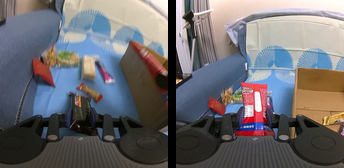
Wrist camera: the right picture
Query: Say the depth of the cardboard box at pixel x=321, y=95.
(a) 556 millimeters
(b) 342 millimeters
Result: (b) 342 millimeters
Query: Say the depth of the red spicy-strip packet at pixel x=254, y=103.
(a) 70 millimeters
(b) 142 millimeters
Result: (b) 142 millimeters
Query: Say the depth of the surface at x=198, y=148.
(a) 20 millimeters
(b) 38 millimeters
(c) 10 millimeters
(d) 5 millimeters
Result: (b) 38 millimeters
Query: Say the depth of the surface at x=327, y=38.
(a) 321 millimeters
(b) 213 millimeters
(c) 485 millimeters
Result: (c) 485 millimeters
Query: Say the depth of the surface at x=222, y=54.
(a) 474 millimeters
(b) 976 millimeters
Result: (b) 976 millimeters
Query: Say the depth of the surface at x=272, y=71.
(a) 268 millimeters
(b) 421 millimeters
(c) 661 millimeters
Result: (c) 661 millimeters
